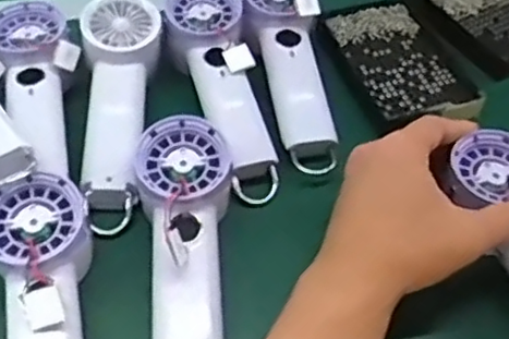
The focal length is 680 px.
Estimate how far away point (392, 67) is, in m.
0.568
